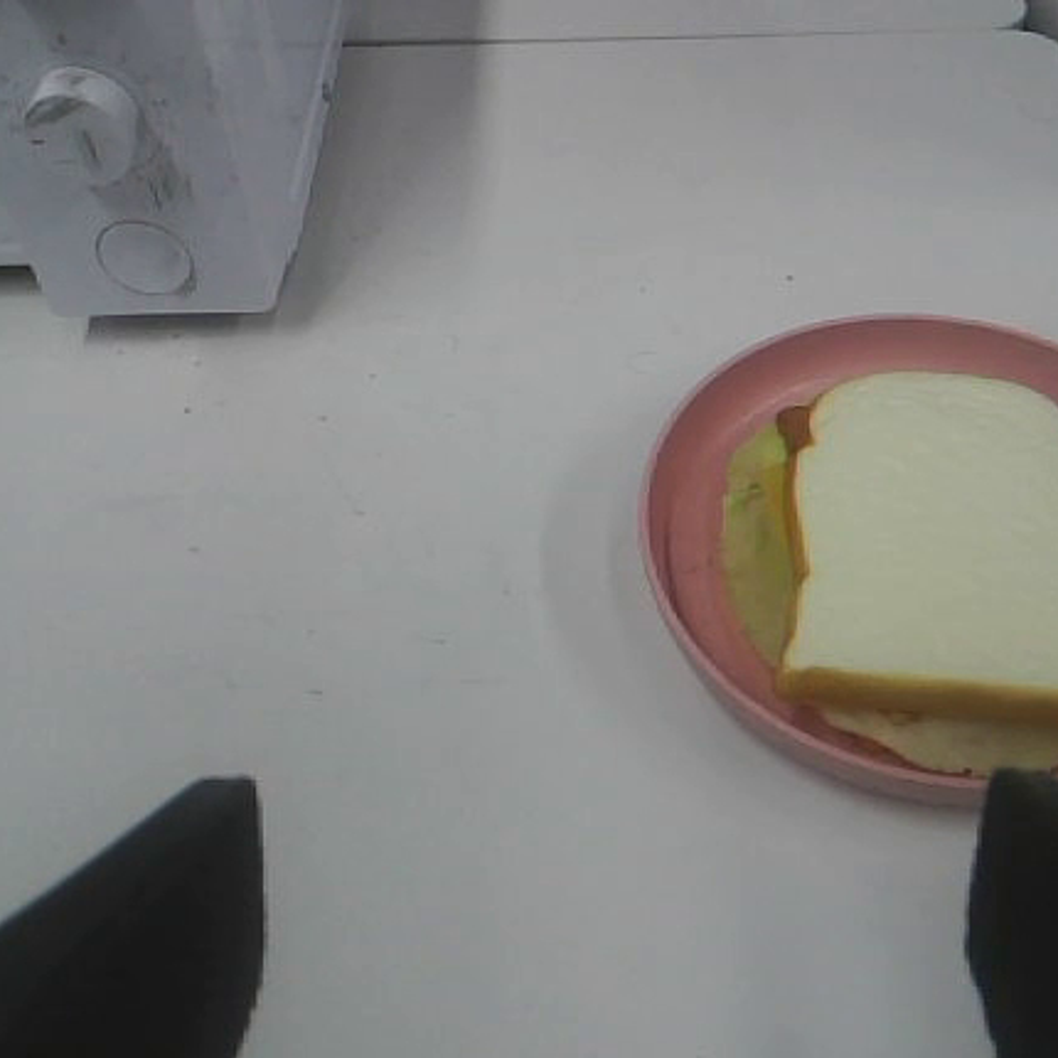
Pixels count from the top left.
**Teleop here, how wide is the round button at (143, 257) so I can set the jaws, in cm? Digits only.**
3.6

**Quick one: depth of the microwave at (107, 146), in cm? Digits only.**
43.5

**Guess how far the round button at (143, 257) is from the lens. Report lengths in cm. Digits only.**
49.2

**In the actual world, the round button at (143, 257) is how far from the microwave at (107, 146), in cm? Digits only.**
6.3

